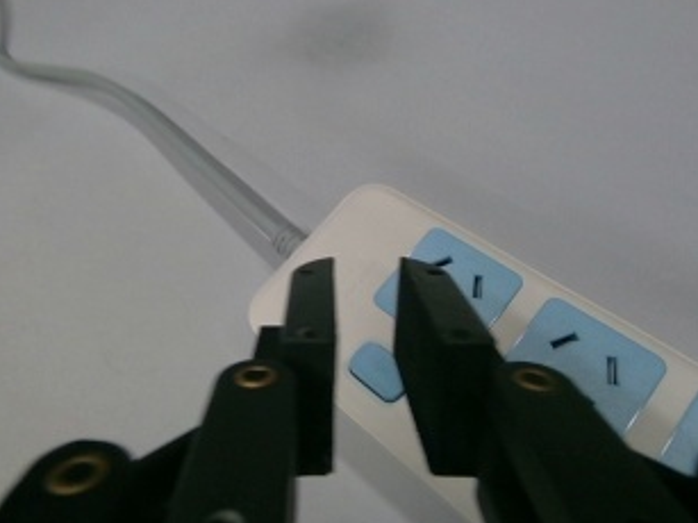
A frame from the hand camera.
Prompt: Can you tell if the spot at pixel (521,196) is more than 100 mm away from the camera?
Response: Yes.

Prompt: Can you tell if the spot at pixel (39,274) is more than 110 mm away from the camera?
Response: Yes.

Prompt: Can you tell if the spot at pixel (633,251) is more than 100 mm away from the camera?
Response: Yes.

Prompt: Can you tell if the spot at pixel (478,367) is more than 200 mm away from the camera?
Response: No.

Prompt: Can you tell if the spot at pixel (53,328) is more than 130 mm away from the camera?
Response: Yes.

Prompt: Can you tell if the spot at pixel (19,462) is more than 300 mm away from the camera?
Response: No.

